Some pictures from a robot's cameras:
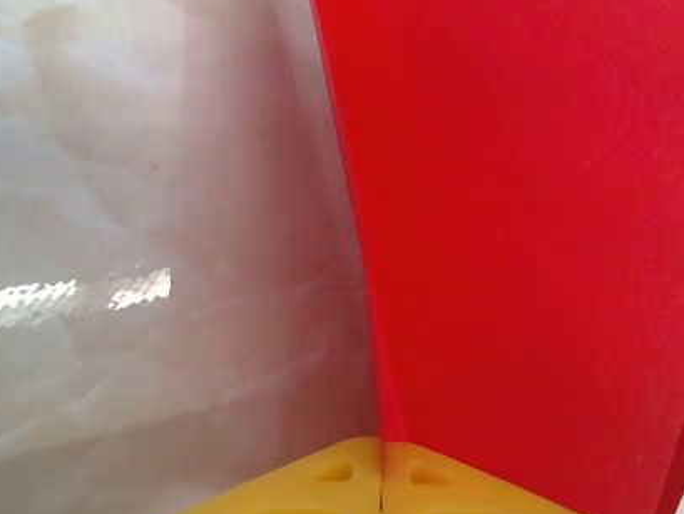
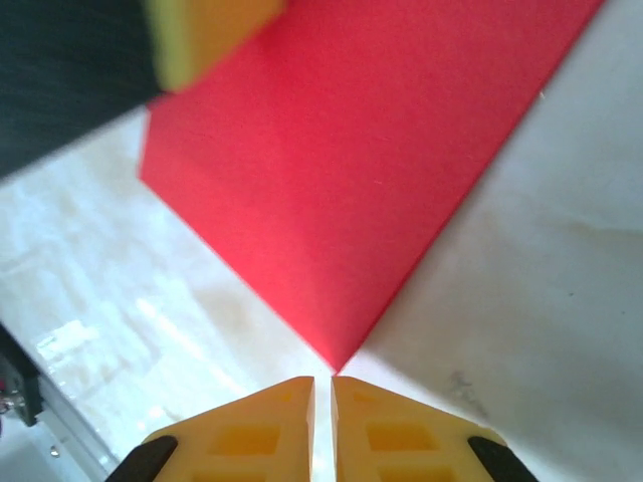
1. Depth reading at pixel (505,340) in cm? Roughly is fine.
8 centimeters
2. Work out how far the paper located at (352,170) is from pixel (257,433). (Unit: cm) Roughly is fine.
6 centimeters
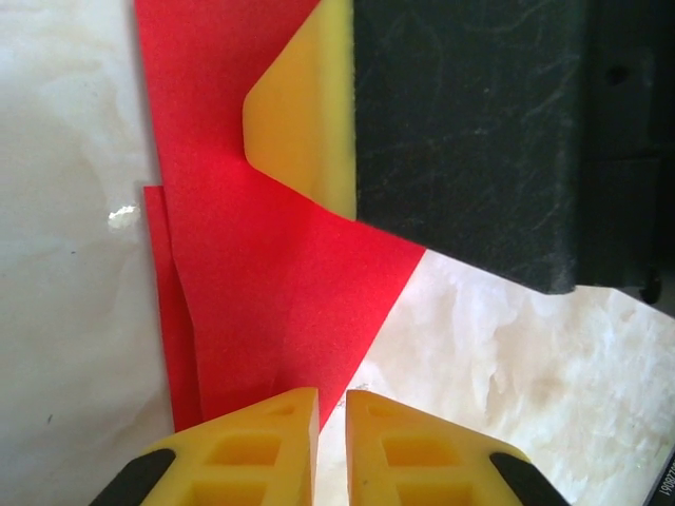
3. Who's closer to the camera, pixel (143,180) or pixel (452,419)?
pixel (143,180)
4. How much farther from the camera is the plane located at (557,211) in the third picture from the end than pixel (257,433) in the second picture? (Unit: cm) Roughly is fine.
6 centimeters
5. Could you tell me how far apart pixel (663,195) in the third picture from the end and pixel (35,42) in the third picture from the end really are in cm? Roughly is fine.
12 centimeters
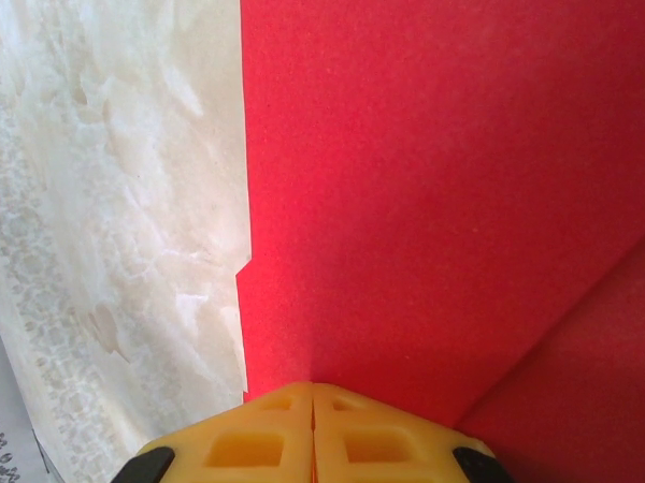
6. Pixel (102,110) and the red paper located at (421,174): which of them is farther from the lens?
pixel (102,110)
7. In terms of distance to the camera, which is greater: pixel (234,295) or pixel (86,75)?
pixel (86,75)
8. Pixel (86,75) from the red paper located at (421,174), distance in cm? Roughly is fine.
12 centimeters
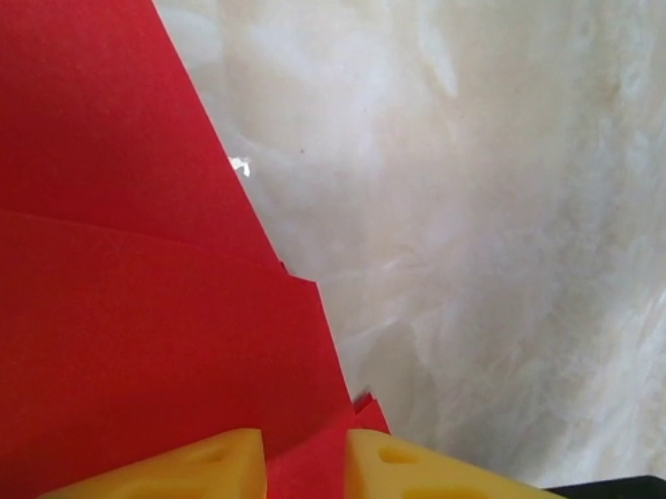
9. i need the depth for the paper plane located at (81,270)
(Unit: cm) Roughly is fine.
7 centimeters
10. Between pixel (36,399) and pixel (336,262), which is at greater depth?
pixel (336,262)
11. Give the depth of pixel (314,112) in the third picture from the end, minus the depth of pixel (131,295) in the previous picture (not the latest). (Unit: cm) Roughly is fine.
-9 centimeters
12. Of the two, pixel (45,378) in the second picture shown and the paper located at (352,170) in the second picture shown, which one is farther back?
pixel (45,378) in the second picture shown
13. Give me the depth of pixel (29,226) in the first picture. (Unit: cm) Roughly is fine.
9 centimeters
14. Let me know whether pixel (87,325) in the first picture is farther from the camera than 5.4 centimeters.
yes
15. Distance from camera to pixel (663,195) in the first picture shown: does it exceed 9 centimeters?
yes
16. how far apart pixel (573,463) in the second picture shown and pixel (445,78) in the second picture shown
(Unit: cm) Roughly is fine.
8 centimeters
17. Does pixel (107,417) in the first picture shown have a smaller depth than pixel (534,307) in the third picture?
yes
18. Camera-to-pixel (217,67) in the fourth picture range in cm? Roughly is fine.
8 centimeters
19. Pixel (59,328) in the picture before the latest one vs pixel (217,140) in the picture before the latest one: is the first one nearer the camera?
no
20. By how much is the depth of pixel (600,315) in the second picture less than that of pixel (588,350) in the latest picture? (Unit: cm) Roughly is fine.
12 centimeters
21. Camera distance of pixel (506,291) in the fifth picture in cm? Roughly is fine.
14 centimeters
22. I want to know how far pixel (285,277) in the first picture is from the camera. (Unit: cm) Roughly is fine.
12 centimeters
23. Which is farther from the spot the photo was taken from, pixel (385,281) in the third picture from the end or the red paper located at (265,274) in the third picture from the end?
pixel (385,281) in the third picture from the end
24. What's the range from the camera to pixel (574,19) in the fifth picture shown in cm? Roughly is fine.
14 centimeters
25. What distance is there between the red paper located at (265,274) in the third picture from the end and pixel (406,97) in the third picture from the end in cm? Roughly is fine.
6 centimeters
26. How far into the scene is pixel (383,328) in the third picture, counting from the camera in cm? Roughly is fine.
12 centimeters
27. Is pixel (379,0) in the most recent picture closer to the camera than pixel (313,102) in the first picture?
yes
